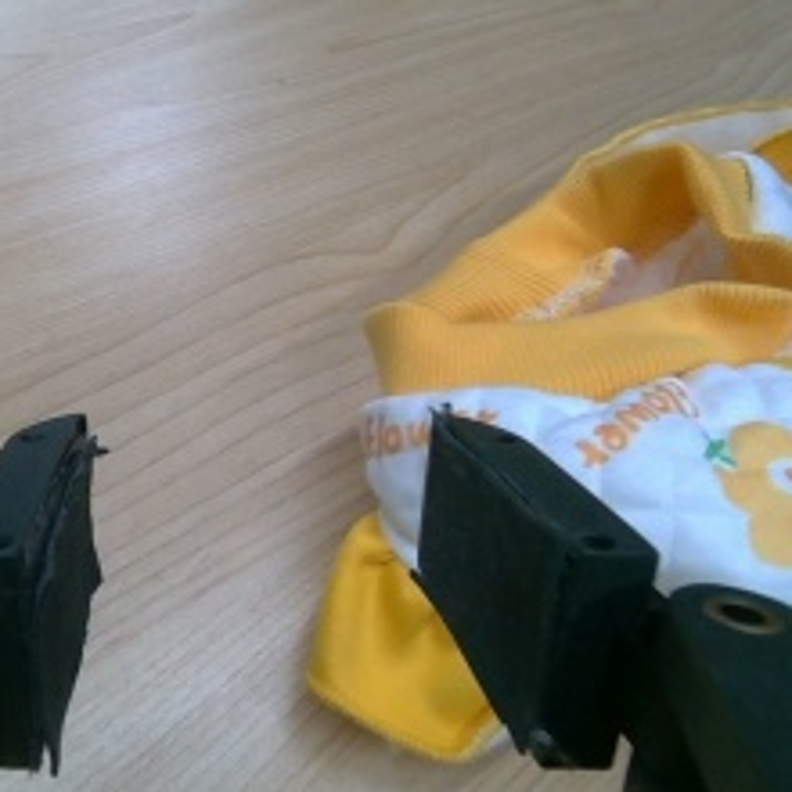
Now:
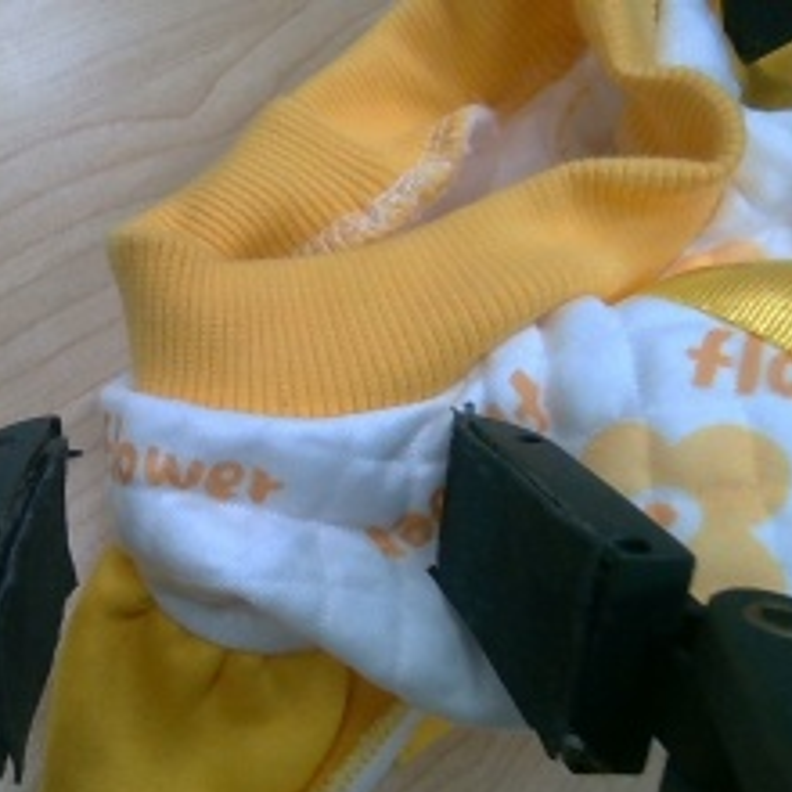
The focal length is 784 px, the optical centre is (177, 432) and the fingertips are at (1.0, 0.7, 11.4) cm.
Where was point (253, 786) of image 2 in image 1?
[458, 692]
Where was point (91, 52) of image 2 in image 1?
[305, 203]
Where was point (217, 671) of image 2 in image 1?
[436, 608]
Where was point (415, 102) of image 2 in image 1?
[572, 246]
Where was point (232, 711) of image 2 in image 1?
[440, 640]
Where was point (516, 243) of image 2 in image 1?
[658, 329]
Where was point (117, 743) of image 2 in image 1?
[365, 650]
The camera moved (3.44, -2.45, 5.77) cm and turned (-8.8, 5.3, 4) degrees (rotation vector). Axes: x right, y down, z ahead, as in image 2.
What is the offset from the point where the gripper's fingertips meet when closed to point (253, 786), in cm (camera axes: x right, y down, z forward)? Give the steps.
In image 1: (458, 692)
Lens distortion: small
With the camera's turn undone = (458, 692) rotated by (8.8, -5.3, -4) degrees = (382, 542)
Parallax in y = 542 - 786 = -244 px
Pixels from centre = 542 - 432 = 110 px
Depth = (focal length * move down - pixels from centre * move ahead) / parallax = (784 * (-2.45) - 110 * 5.77) / (-244) = (-1920.8 - 634.7) / (-244) = -2555.5 / (-244) = 10.5 cm
Right of the camera = (x - centre x) * depth / focal length = (253 - 177) * 10.5 / 784 = 1.0 cm
Down from the camera = (y - centre y) * depth / focal length = (786 - 432) * 10.5 / 784 = 4.7 cm
From the fingertips = (right, down, depth) - fingertips = (1.0, 4.7, 10.5) - (1.0, 0.7, 11.4) = (0.0, 4.0, -0.9) cm
Between the fingers? no
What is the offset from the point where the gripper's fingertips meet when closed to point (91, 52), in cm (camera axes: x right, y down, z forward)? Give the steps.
In image 1: (305, 203)
Lens distortion: small
With the camera's turn undone = (305, 203) rotated by (8.8, -5.3, -4) degrees = (215, 62)
Parallax in x = 215 - 91 = 124 px
Pixels from centre = 215 - 177 = 38 px
Depth = (focal length * move right - pixels from centre * move ahead) / parallax = (784 * 3.44 - 38 * 5.77) / 124 = (2696.96 - 219.26) / 124 = 2477.7 / 124 = 20.0 cm
Right of the camera = (x - centre x) * depth / focal length = (91 - 177) * 20.0 / 784 = -2.2 cm
Down from the camera = (y - centre y) * depth / focal length = (52 - 432) * 20.0 / 784 = -9.7 cm
From the fingertips = (right, down, depth) - fingertips = (-2.2, -9.7, 20.0) - (1.0, 0.7, 11.4) = (-3.2, -10.4, 8.6) cm
Between the fingers? no
